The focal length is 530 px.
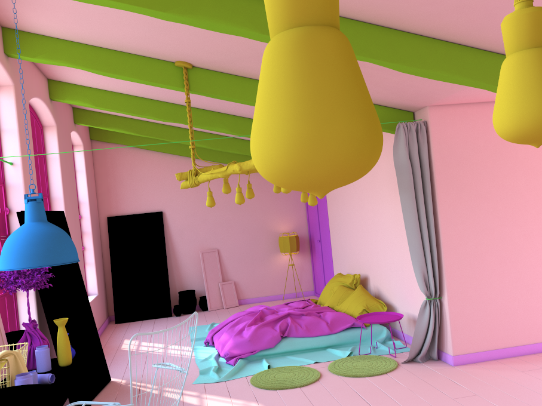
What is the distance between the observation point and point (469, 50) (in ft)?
13.9

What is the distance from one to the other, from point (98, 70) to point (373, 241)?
4578mm

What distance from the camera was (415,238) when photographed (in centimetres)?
601

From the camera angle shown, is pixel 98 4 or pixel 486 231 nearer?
pixel 98 4

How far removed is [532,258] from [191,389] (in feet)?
13.8

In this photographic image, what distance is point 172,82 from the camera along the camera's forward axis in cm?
583

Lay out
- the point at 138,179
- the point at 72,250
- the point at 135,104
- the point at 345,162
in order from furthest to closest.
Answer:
the point at 138,179
the point at 135,104
the point at 72,250
the point at 345,162

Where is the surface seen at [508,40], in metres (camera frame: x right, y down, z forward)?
(0.31, -0.21, 0.70)

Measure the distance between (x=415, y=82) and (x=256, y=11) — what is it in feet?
6.72

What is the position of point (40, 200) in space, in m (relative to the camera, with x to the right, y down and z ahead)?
(-1.60, -0.01, 3.66)

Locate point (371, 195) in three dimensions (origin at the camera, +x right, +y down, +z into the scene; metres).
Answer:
(1.50, -0.11, 7.91)

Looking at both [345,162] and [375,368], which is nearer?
[345,162]

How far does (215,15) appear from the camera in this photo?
390 centimetres

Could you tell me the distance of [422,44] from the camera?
13.7 ft

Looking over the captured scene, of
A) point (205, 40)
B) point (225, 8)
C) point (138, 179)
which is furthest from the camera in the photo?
point (138, 179)

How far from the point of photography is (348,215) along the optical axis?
29.7 ft

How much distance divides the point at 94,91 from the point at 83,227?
3.35 metres

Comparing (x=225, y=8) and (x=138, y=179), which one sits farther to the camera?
(x=138, y=179)

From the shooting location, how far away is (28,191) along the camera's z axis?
5.90 metres

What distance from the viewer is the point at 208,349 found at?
7722 mm

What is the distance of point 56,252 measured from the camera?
3518 mm

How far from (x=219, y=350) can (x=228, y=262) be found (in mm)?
4258

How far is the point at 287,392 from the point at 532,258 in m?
3.20
